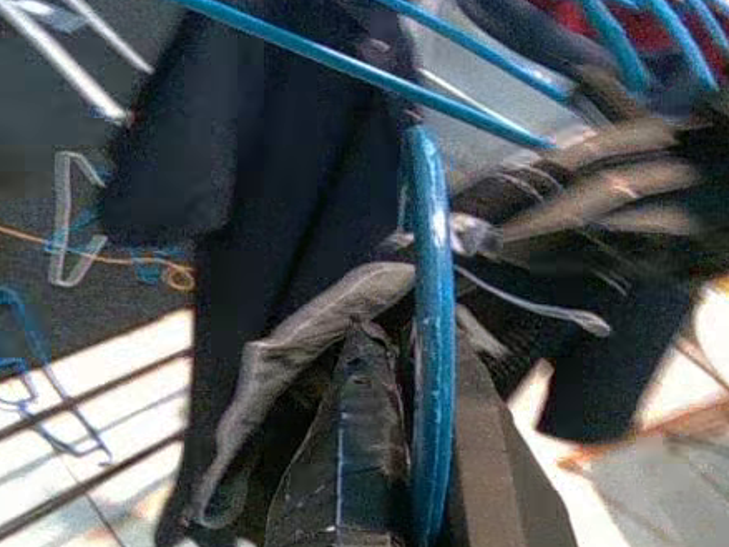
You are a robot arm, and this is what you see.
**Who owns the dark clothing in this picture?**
The photo doesn't show who owns it, so I can't tell.

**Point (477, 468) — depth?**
about 68 millimeters

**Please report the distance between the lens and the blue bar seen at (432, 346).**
about 63 millimeters

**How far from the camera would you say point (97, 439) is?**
about 889 millimeters

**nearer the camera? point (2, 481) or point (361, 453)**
point (361, 453)

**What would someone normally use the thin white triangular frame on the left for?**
Hanging up clothes

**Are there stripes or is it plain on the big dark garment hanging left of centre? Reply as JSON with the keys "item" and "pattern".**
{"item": "dark garment", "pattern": "plain"}

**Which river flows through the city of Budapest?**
The Danube

